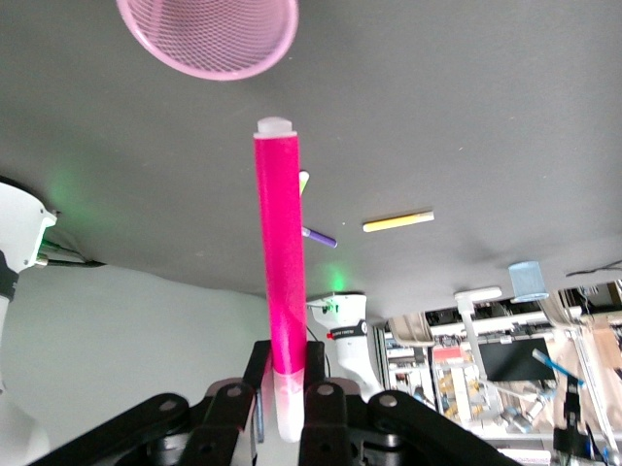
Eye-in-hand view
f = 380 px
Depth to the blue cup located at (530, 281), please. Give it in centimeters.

Approx. 108.1 cm

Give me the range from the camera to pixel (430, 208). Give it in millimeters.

Approx. 673 mm

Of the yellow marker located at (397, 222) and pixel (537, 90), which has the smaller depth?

Pixel (537, 90)

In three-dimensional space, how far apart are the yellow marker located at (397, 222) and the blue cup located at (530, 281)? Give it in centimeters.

Approx. 62.0 cm

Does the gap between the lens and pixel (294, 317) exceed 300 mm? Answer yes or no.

No

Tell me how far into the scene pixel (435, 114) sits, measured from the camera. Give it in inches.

Approx. 16.9 in

